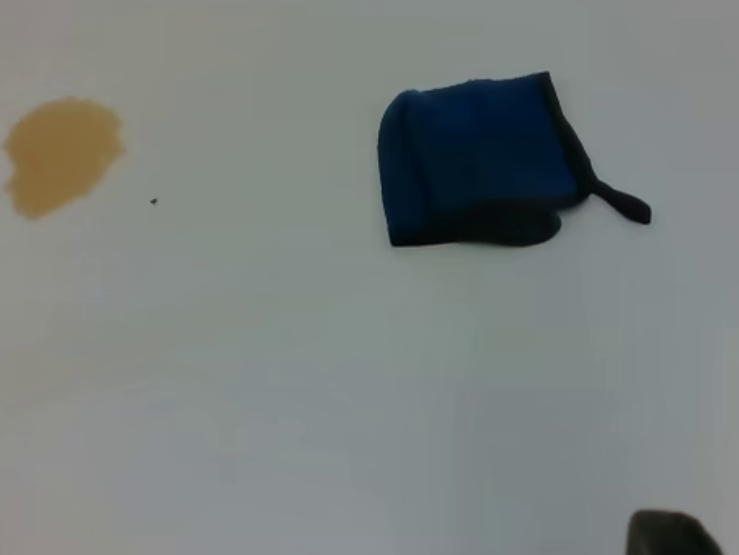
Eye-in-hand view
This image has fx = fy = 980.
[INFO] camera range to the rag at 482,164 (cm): 59.9
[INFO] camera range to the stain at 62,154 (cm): 62.1
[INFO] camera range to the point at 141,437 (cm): 51.2
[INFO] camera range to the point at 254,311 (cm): 55.5
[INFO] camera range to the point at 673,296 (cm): 56.0
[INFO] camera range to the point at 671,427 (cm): 51.3
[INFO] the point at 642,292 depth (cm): 56.2
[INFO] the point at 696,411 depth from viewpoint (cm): 51.8
